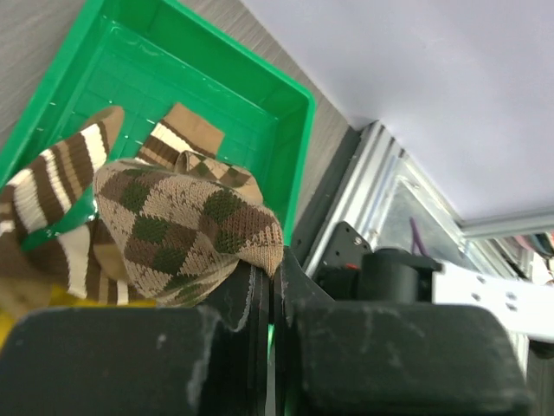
<question>From where this photo was taken, how far away is the spot at pixel (91, 107)?</question>
<answer>Its depth is about 32.2cm.</answer>
<question>the spot at pixel (326, 55) vs the diamond-patterned sock at (186, 221), which is further away</question>
<answer>That's the spot at pixel (326, 55).</answer>
<question>At what distance from the camera does the spot at pixel (50, 153) appear?</question>
<answer>The depth is 24.1cm.</answer>
<question>Who's farther from the camera here, the spot at pixel (447, 74) or the spot at pixel (276, 202)?</question>
<answer>That's the spot at pixel (447, 74).</answer>
<question>Estimate the camera's range to the spot at pixel (313, 162).</question>
<answer>Looks like 48.0cm.</answer>
<question>At what distance from the camera does the spot at pixel (302, 82) appear?</question>
<answer>It's 50.1cm away.</answer>
<question>Say how far the diamond-patterned sock at (186, 221) is from the spot at pixel (326, 55).</question>
<answer>I get 47.0cm.</answer>
